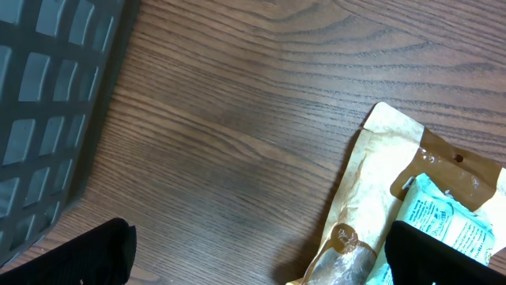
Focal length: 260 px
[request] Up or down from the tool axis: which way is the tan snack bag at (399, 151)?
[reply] Down
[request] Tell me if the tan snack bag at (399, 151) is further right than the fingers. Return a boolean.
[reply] True
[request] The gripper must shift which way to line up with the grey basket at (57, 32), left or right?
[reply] Left
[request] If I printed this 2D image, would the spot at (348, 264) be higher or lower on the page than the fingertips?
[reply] Lower
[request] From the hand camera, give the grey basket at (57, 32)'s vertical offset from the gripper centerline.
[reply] 6.6 centimeters up
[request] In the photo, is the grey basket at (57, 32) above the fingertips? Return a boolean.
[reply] True
